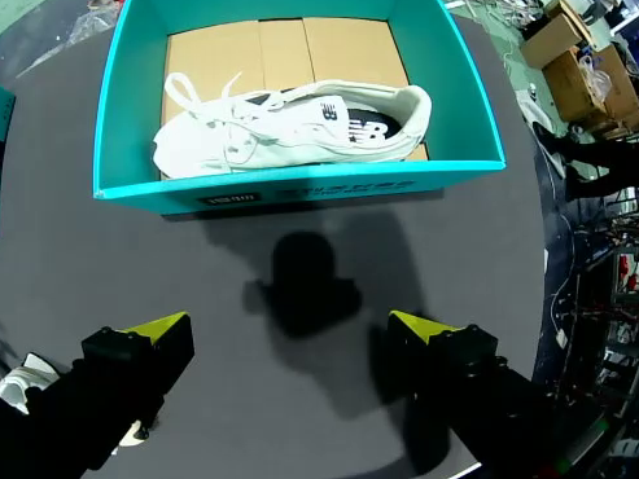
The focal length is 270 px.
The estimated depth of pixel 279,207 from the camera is 32 cm.
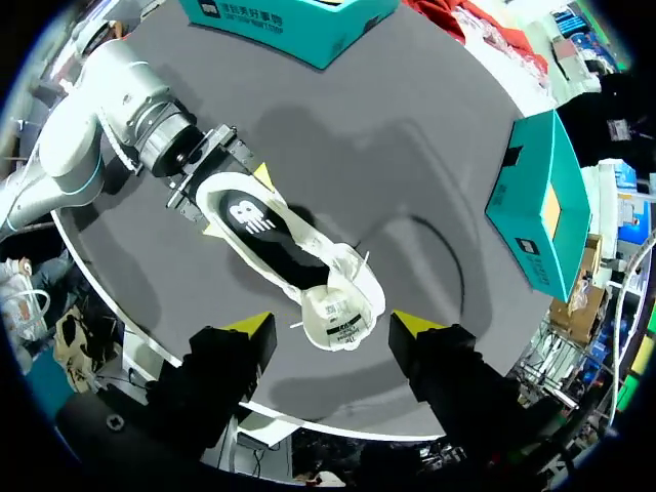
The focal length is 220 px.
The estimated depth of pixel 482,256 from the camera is 37 cm.
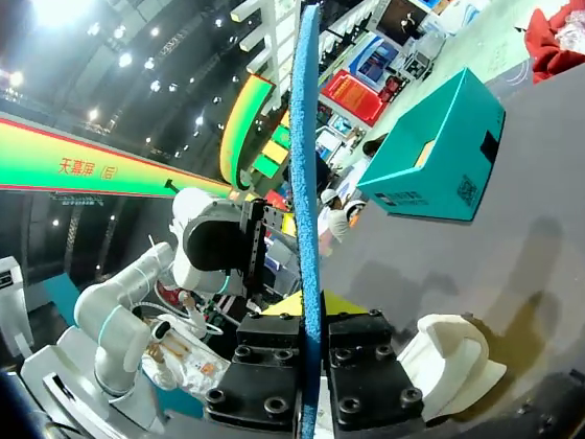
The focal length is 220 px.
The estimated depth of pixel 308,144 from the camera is 7 cm.
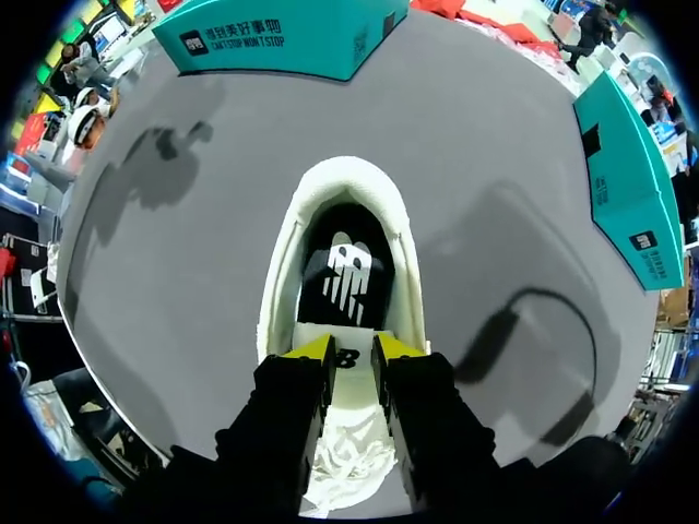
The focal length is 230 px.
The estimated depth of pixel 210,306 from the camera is 19 cm.
